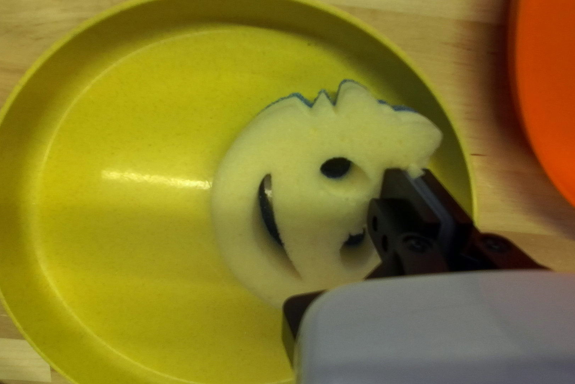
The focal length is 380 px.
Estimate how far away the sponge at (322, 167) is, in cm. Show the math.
True size ≈ 10.4 cm
Opposite edges: (256, 293), (364, 87)
Size in the image = √((364 - 256)² + (293 - 87)²) = 233 px
Distance = focal length × true size / size in the image = 380 × 10.4 / 233 = 17.0 cm
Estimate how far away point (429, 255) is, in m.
0.106
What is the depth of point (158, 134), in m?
0.193
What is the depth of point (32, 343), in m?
0.200
